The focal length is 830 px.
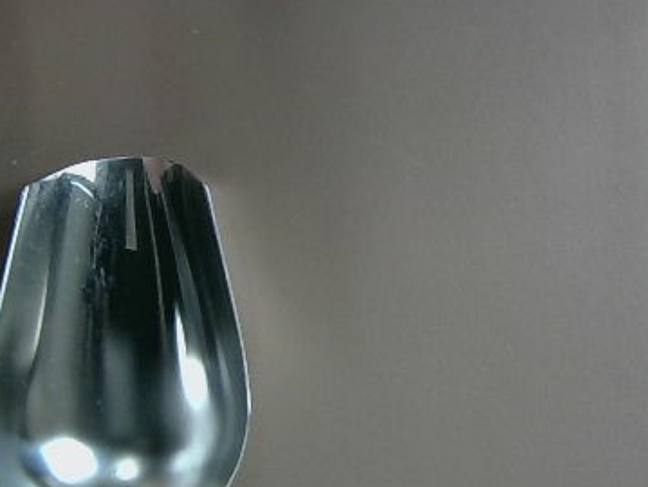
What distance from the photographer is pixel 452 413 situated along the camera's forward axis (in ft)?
1.141

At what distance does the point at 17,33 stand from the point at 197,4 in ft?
0.237

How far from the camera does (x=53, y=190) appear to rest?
330 mm

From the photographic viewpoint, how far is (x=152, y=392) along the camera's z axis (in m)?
0.329

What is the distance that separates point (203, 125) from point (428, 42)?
0.098 metres

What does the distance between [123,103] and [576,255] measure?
0.196 meters

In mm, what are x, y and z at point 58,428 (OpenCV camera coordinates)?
(-98, 69, 326)

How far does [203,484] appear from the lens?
0.320m

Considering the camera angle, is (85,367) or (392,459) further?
(392,459)

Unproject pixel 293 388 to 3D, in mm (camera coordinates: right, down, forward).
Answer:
(-12, 60, 349)

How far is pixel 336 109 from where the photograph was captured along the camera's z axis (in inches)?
13.44

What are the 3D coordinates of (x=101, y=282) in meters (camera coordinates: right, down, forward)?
(-0.084, 0.015, 0.330)

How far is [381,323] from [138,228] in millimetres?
104

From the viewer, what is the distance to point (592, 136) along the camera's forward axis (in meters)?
0.338

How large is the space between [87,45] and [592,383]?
0.249m

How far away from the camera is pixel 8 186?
0.348 m

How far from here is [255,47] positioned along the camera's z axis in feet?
1.119

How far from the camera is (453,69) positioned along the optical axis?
1.111ft

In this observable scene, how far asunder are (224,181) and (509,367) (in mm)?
141
